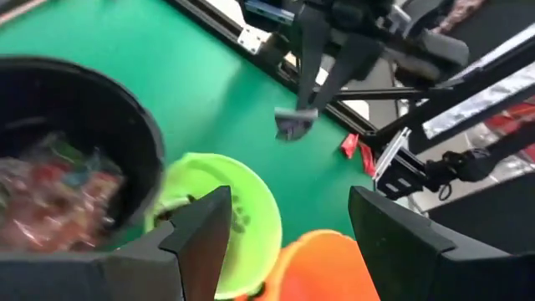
How much should the claw move across and up or down to aim at the black bucket at (60, 97)?
A) right by 21.9 cm; up by 1.6 cm B) left by 21.9 cm; up by 1.6 cm
Answer:
B)
Looking at this frame, how far are the fingertips from the orange bucket at (320, 271)?
A) 20.2 cm B) 31.4 cm
Answer:
B)
how much further forward from fingertips to the black bucket at (60, 97)
A) 17.4 cm B) 9.2 cm
Answer:
A)
